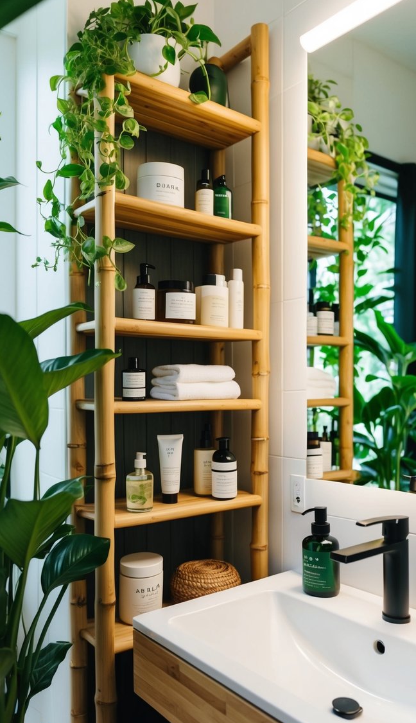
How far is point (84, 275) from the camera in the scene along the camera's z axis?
1.44m

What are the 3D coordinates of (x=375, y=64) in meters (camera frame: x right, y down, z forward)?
(0.37, -0.66, 1.27)

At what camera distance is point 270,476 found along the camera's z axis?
4.99 feet

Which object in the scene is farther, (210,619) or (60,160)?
(60,160)

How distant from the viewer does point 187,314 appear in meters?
1.37

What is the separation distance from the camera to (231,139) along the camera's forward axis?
1.60 meters

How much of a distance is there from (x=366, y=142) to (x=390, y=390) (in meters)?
0.56

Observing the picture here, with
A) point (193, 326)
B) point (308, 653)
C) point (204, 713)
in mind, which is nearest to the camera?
point (204, 713)

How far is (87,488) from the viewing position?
131cm

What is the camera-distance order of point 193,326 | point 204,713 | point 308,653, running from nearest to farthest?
1. point 204,713
2. point 308,653
3. point 193,326

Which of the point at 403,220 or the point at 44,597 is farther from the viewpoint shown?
the point at 403,220

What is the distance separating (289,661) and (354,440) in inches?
19.0

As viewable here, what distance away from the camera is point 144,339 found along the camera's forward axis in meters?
1.56

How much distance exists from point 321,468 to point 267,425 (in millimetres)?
181

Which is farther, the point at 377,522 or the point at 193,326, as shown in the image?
the point at 193,326

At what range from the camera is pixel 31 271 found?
1.70 metres

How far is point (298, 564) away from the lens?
4.69 ft

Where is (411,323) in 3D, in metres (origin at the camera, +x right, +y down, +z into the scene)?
(0.42, -0.08, 1.19)

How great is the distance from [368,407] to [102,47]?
0.96m

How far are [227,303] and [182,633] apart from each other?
0.77 m

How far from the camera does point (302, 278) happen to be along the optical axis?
1.44 metres

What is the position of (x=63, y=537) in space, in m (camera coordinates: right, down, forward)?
(-0.29, 0.35, 1.13)

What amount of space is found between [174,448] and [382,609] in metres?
0.57
